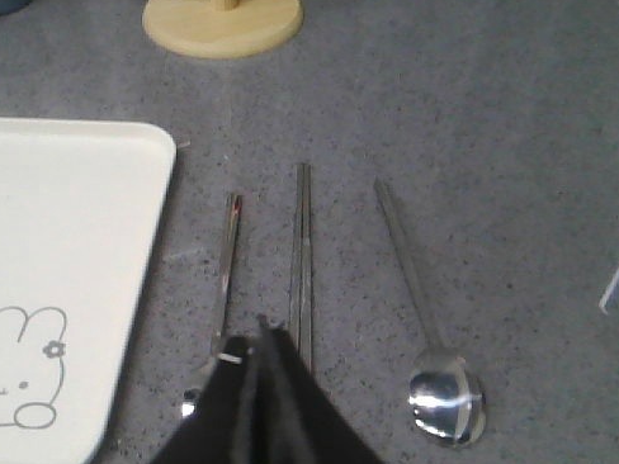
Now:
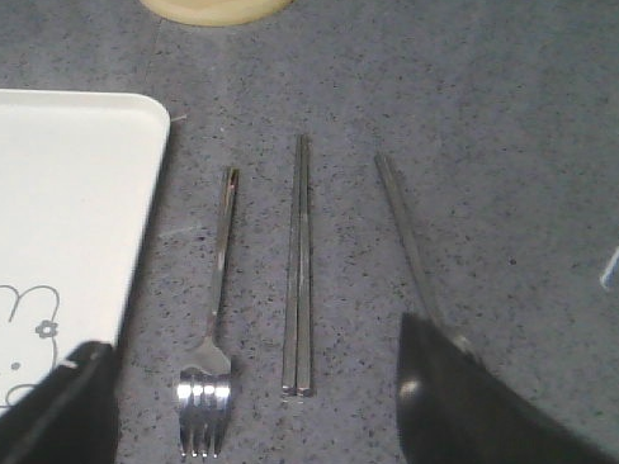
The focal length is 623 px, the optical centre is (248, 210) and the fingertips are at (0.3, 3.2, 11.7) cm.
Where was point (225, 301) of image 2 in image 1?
[228, 323]
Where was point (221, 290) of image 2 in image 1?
[225, 312]
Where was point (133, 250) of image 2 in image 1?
[140, 273]
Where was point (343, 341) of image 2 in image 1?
[344, 362]
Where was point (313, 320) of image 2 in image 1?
[315, 341]
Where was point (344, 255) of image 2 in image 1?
[345, 278]
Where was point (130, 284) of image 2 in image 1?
[136, 306]
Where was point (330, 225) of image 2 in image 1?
[331, 249]
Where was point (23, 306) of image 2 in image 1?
[31, 326]
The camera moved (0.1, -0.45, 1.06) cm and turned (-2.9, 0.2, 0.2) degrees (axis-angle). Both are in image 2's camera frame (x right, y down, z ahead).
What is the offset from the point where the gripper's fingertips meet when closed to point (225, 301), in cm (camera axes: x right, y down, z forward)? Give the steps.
In image 1: (228, 323)
Lens distortion: small, but the parallax is too slight for a reliable depth
Depth ≈ 33.8 cm
Right of the camera = (x − centre x) × depth ÷ focal length = (225 − 248) × 33.8 ÷ 623 = -1.2 cm
Down from the camera = (y − centre y) × depth ÷ focal length = (301 − 210) × 33.8 ÷ 623 = 4.9 cm
From the fingertips = (right, down, depth) − fingertips = (-1.2, 4.9, 33.8) − (0.3, 3.2, 11.7) = (-1.5, 1.7, 22.1) cm
Between the fingers? no
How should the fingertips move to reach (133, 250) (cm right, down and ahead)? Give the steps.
In image 1: (140, 273)
Lens distortion: small
Without the rotation = (140, 273) rotated by (2.9, -0.2, -0.2) degrees = (138, 242)
Parallax in y = 242 − 250 = -8 px, too small to triangulate
Depth ≈ 34.6 cm
Right of the camera = (x − centre x) × depth ÷ focal length = (133 − 248) × 34.6 ÷ 623 = -6.4 cm
Down from the camera = (y − centre y) × depth ÷ focal length = (250 − 210) × 34.6 ÷ 623 = 2.2 cm
From the fingertips = (right, down, depth) − fingertips = (-6.4, 2.2, 34.6) − (0.3, 3.2, 11.7) = (-6.7, -1.0, 22.9) cm
Between the fingers? no
